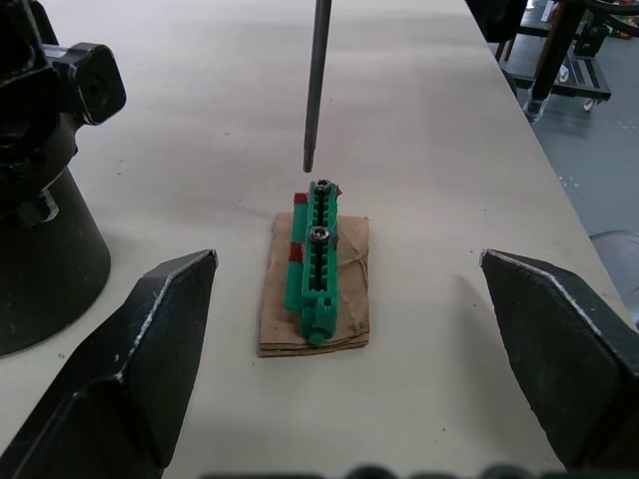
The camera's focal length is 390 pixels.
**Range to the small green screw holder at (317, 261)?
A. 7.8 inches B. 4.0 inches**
B

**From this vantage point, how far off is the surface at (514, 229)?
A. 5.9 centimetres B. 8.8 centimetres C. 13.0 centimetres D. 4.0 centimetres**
C

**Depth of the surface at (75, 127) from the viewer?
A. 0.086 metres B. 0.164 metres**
A

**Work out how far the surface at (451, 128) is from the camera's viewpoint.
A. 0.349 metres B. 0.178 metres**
B

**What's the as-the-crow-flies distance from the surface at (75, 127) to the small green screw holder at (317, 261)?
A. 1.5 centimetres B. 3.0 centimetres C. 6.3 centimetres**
C

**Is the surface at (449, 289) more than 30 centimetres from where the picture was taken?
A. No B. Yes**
A

